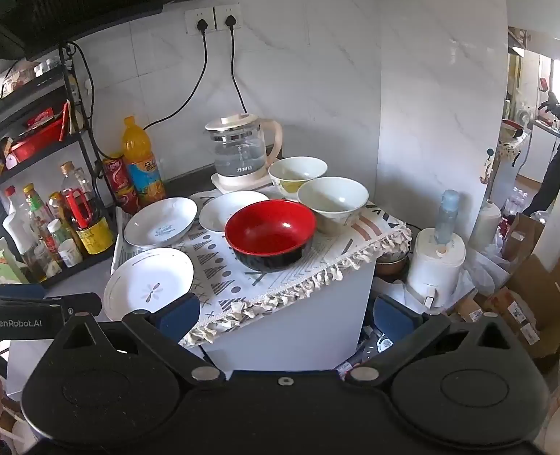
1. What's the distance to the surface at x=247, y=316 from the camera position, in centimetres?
Estimated at 47.0 centimetres.
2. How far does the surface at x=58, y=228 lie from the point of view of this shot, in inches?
Close to 20.7 inches.
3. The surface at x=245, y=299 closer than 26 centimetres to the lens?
no
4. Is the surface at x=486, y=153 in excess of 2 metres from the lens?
no
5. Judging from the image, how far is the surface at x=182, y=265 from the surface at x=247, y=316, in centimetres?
Approximately 17.5 centimetres.
